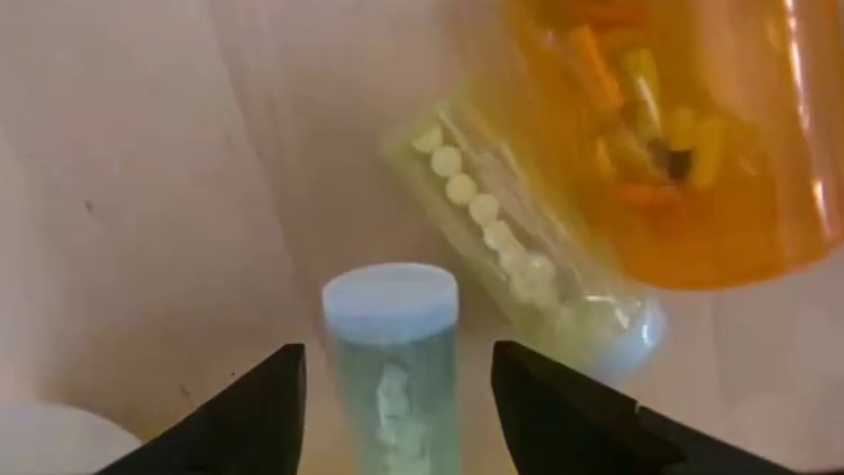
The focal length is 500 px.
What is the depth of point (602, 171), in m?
0.103
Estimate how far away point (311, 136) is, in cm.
10.2
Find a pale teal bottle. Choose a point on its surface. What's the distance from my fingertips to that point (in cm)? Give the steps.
Where the fingertips would meet: at (409, 362), depth ≈ 10.9 cm
Pale teal bottle: at (393, 302), depth ≈ 9.9 cm
Forward = object depth − fingertip depth = 9.9 − 10.9 = -1.0 cm
Right of the fingertips ≈ -0.4 cm
Down from the fingertips ≈ -1.4 cm
Straight-line distance = √(forward² + right² + down²) = √((-1.0)² + (-0.4)² + (-1.4)²) = 1.8 cm
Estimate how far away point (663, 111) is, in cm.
9.8
